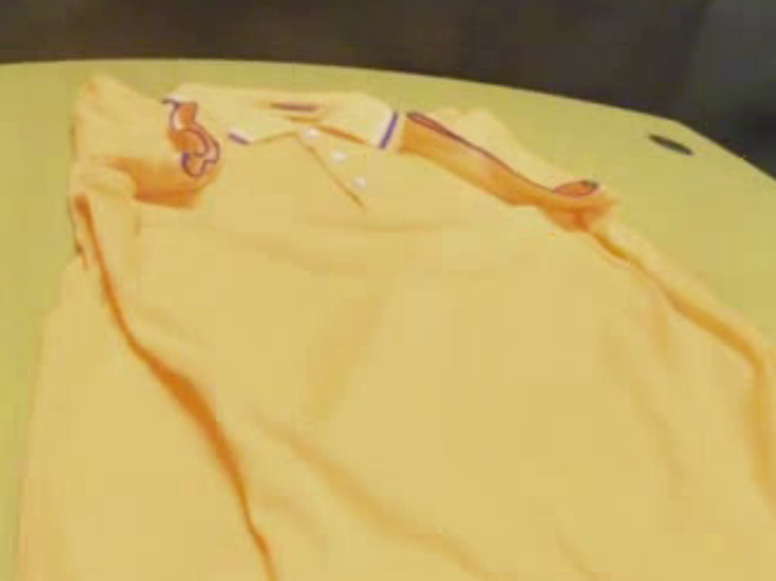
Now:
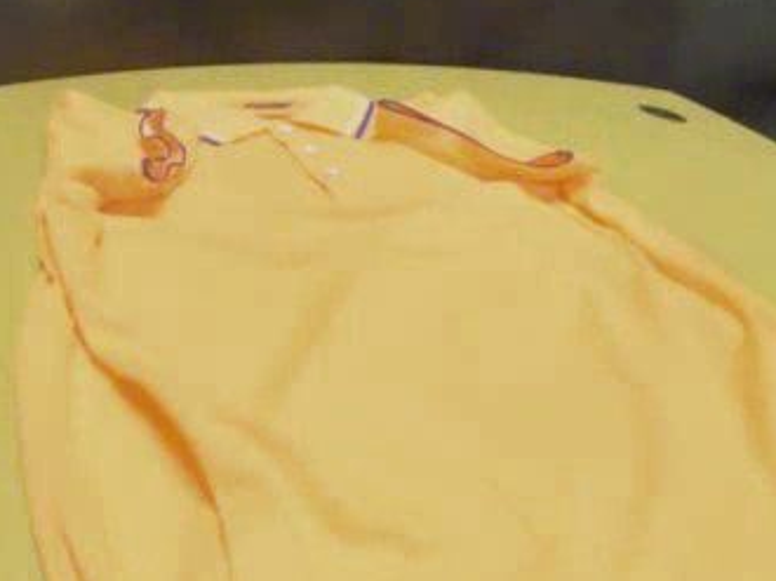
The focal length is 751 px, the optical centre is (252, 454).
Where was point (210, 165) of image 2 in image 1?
[239, 163]
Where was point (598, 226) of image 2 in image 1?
[617, 258]
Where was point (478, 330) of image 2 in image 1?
[508, 352]
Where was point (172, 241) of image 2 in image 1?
[210, 237]
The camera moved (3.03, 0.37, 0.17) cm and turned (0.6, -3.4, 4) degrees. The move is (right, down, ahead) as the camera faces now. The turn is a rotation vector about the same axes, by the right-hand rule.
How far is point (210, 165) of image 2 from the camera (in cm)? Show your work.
Match in image 1: (239, 163)
Lens distortion: too large to triangulate
Depth ≈ 44.3 cm
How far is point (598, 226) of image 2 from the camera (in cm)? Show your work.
Match in image 1: (617, 258)
Lens distortion: too large to triangulate
Depth ≈ 38.9 cm
